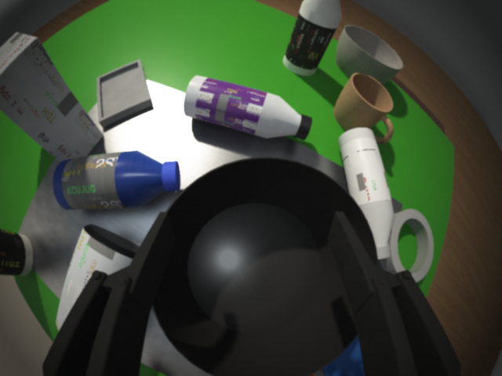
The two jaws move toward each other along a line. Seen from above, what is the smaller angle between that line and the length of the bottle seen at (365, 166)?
approx. 87 deg
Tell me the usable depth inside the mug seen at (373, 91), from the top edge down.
approx. 0.067 metres
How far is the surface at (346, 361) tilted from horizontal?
approx. 0 deg
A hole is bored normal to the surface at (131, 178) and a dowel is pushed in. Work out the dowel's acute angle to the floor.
approx. 55 deg
